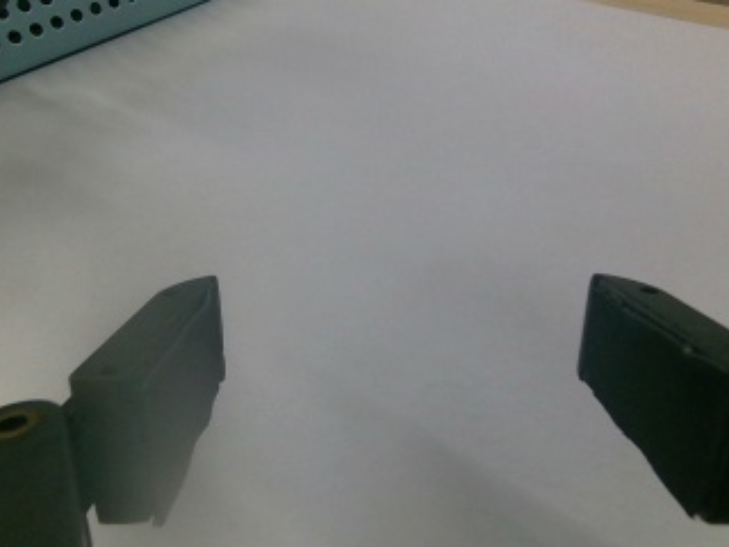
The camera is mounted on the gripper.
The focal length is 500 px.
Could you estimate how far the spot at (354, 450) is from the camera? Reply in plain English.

146 millimetres, roughly.

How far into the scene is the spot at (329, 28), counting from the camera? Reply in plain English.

It's 361 millimetres away.

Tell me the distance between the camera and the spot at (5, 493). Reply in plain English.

It's 50 millimetres away.

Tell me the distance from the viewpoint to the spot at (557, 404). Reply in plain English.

Depth: 152 millimetres.

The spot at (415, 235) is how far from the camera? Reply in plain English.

Roughly 207 millimetres.

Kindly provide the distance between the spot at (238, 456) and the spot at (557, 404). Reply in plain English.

Around 98 millimetres.

